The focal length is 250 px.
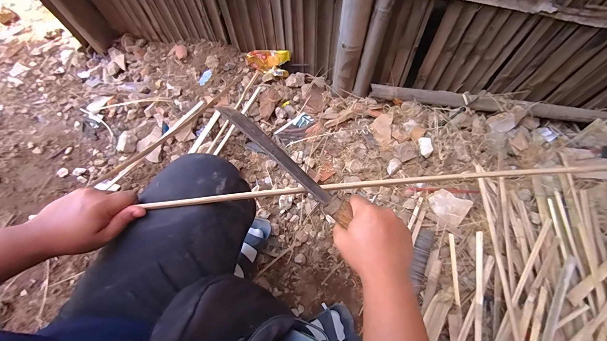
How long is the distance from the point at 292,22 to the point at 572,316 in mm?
1070

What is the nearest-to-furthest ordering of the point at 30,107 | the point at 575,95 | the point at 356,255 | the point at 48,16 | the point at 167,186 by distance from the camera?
the point at 356,255, the point at 167,186, the point at 575,95, the point at 30,107, the point at 48,16

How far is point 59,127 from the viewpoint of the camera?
2.975 feet

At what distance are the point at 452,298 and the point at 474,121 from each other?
56.8 centimetres

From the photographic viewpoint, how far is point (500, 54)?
2.413 feet

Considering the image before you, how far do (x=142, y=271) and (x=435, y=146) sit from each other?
0.827m

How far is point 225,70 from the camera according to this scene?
0.911 metres

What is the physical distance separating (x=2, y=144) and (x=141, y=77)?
513 mm

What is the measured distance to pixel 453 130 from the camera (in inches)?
32.54

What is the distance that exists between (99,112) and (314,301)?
98.4 cm

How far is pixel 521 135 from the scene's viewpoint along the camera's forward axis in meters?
0.826

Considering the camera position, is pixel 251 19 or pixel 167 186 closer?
pixel 167 186

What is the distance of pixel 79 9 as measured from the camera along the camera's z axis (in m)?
0.916

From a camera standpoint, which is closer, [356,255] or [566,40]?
[356,255]

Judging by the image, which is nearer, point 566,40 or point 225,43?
point 566,40

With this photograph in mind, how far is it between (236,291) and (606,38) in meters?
1.053

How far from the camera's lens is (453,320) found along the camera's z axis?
0.626m

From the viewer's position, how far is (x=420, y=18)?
682 millimetres

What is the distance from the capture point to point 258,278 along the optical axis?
718mm

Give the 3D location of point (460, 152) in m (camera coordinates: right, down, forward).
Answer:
(0.500, -0.058, 0.810)

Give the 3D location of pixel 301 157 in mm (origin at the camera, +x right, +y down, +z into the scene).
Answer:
(-5, -44, 844)

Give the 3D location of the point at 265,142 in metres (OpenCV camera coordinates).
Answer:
(-0.057, -0.042, 0.380)

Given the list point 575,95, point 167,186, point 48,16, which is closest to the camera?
point 167,186
